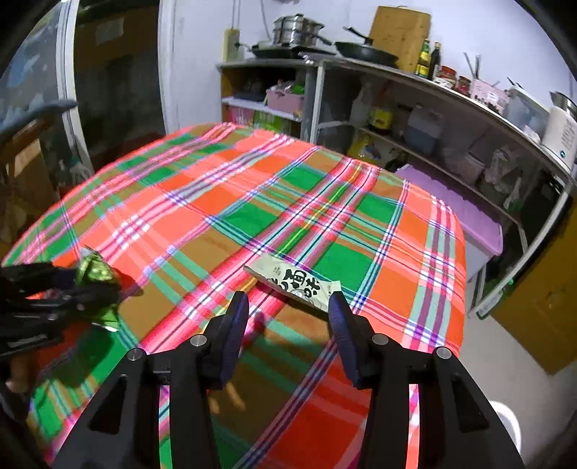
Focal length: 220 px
Prompt: What is the Euclidean distance between pixel (451,164) and pixel (319,281)? Measure in millimetres. Number only.
Response: 960

Prompt: how much further back is pixel (276,154) compared to pixel (450,230)
Measure in millimetres. Number only.
Response: 90

Prompt: Straight-line distance, pixel (276,154) to pixel (392,216)? Measure in millimetres. Number only.
Response: 197

Prompt: Kindly provide the distance between pixel (450,230) and pixel (166,97). Measure in millimetres. Number only.
Response: 1465

Prompt: Determine whether pixel (392,216) is positioned farther from the camera than pixel (319,281). Answer yes or no.
Response: yes

Prompt: Give me the range from the camera to pixel (244,111). Measure in millimetres. Number only.
Response: 1141

